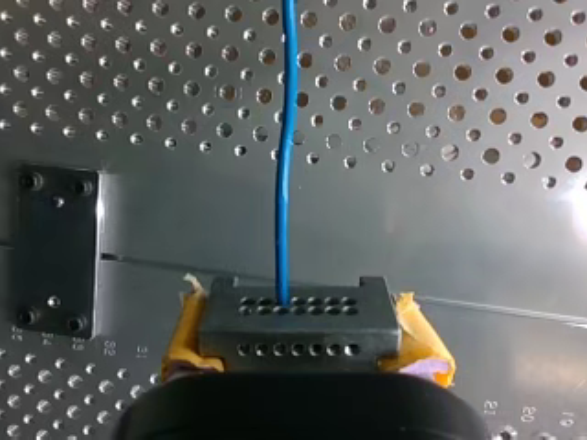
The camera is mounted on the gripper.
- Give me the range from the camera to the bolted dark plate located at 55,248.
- 12.7 in.
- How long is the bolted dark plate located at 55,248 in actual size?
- 3.8 in.
